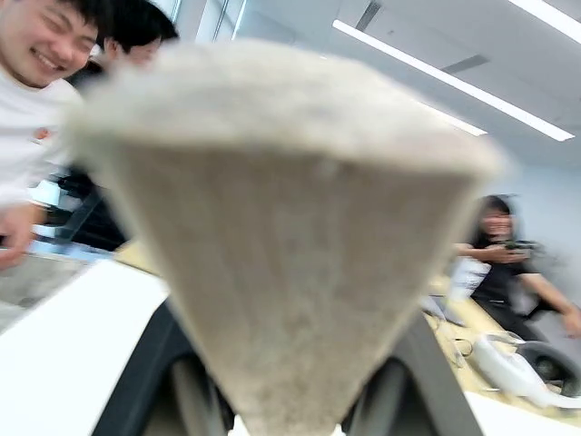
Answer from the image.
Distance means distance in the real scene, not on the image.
distance the spot at pixel (113, 266) to the spot at pixel (284, 297) ... 61 centimeters
the spot at pixel (543, 409) vs the spot at pixel (483, 183) farther ... The spot at pixel (543, 409)
farther one between the spot at pixel (556, 421) and the spot at pixel (284, 297) ... The spot at pixel (556, 421)
viewer distance to the spot at pixel (113, 266) ... 55 centimeters
range the spot at pixel (556, 421) to the spot at pixel (483, 183) ... 89 centimeters
real distance the spot at pixel (467, 421) to the spot at pixel (120, 408) ... 6 centimeters
the spot at pixel (467, 421) distance to camera ... 5 centimeters
the spot at pixel (120, 408) depth estimate ... 5 centimeters
